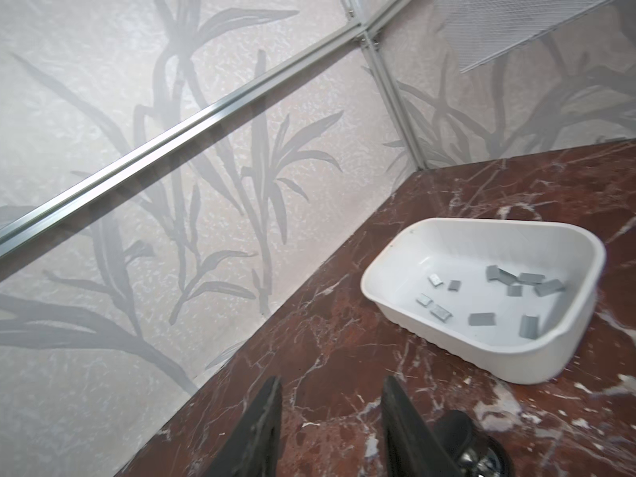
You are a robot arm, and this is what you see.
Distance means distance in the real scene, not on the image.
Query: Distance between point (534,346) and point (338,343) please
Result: around 27.0 centimetres
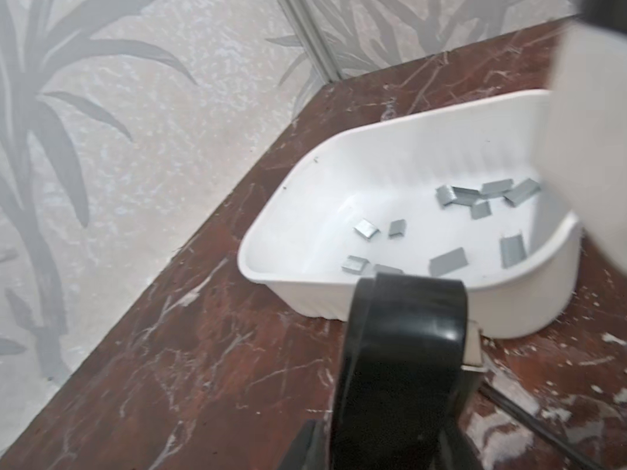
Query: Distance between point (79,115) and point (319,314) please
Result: around 40.1 centimetres
